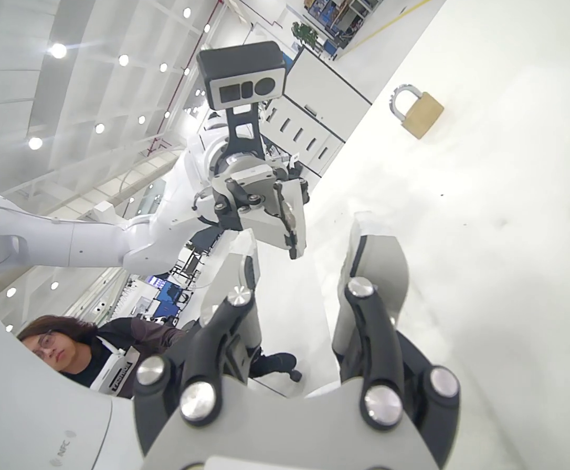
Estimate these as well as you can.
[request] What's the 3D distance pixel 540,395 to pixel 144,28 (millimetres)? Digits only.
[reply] 5668
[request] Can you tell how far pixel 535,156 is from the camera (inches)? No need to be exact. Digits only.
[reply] 7
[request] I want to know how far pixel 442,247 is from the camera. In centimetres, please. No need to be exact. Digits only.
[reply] 20
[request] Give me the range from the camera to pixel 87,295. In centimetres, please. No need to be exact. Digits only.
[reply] 478
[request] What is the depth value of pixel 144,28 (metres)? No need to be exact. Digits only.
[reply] 3.85
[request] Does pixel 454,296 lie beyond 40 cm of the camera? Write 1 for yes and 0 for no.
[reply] 0
